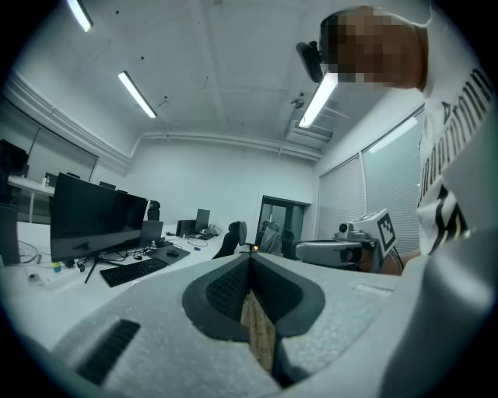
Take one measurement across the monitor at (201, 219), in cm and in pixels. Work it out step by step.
True size ≈ 38.1 cm
Edge pixels: (200, 230), (204, 209)
Size in pixels = √((204 − 200)² + (230 − 209)²) = 21 px
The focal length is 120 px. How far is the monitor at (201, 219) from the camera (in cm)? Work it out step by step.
Distance = focal length × true size / size in pixels = 120 × 38.1 / 21 = 217.7 cm
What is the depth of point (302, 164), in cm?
286.0
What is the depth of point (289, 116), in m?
2.31
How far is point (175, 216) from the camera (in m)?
2.51
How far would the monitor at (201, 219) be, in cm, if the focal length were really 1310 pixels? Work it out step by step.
Distance = focal length × true size / size in pixels = 1310 × 38.1 / 21 = 2376.7 cm
